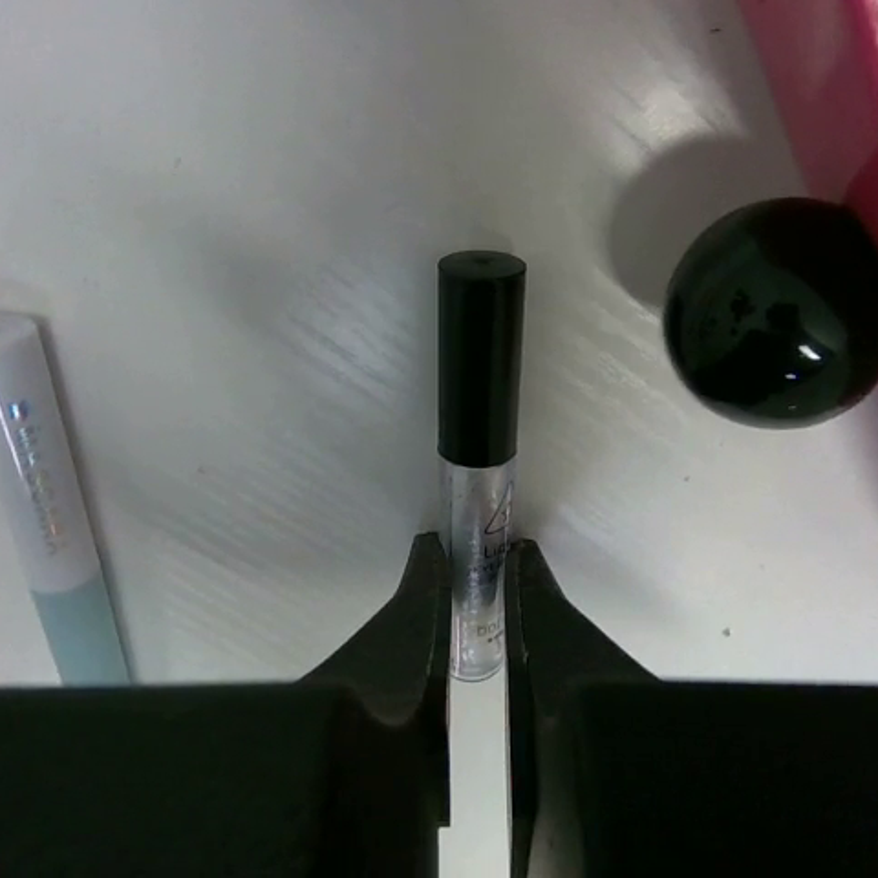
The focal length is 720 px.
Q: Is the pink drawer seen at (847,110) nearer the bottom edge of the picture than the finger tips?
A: no
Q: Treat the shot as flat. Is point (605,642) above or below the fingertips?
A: below
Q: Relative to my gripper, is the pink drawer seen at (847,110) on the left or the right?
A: right
